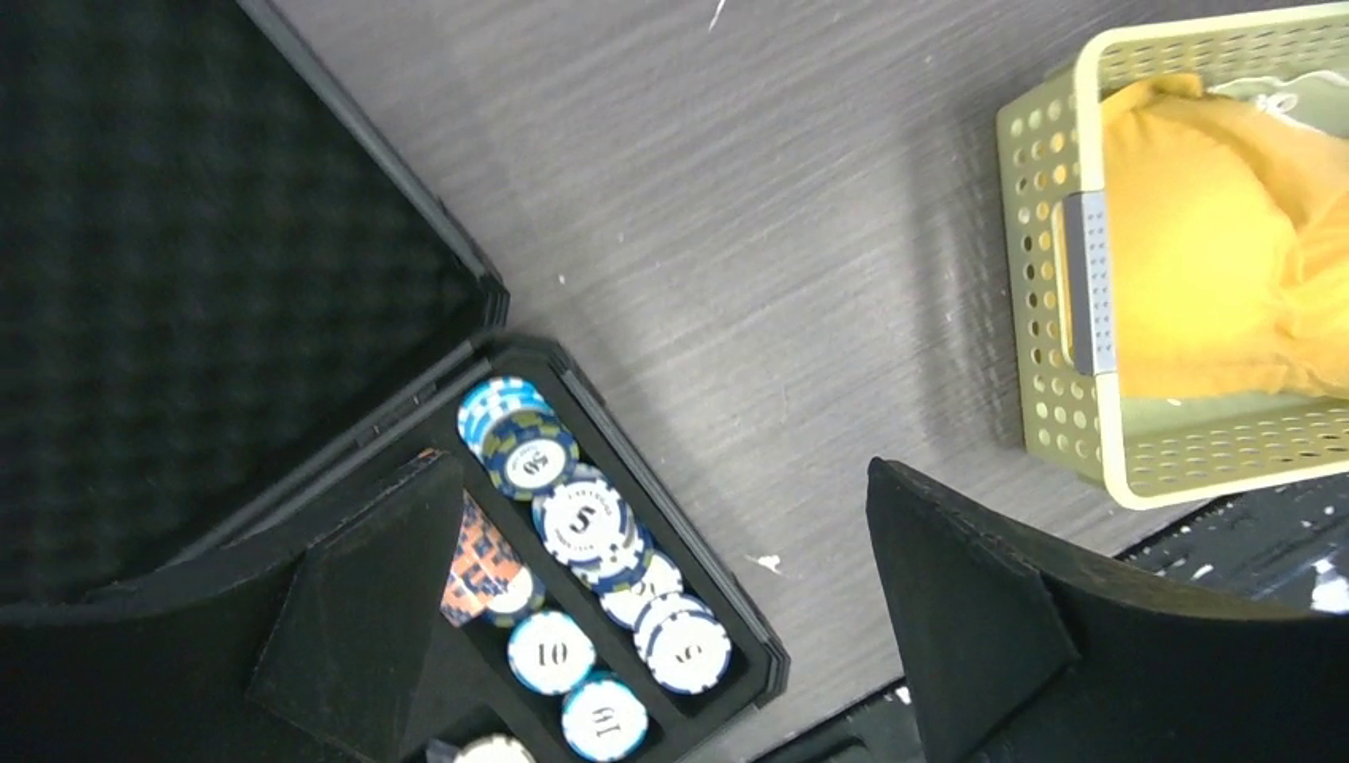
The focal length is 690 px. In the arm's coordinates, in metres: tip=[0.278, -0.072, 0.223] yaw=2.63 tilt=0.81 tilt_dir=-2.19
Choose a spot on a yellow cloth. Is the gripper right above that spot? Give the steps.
Yellow cloth: at (1224, 178)
Spot straight below the gripper: (621, 390)
Error right in the picture: about 0.295 m
Error up in the picture: about 0.107 m
Picture right, in the arm's axes = (cos(yaw), sin(yaw)) = (cos(2.63), sin(2.63)) = (-0.872, 0.490)
Picture up, in the arm's axes = (-sin(yaw), cos(yaw)) = (-0.490, -0.872)
Move = error right * picture right + error up * picture up = 0.295 * (-0.872, 0.490) + 0.107 * (-0.490, -0.872) = (-0.310, 0.051) m
New position = tip + move = (0.278, -0.072) + (-0.310, 0.051) = (-0.032, -0.021) m
Distance to move = sqrt((-0.310)^2 + 0.051^2) = 0.314 m
Lined up (within 0.02 m)? 0.314 >= 0.02, so no
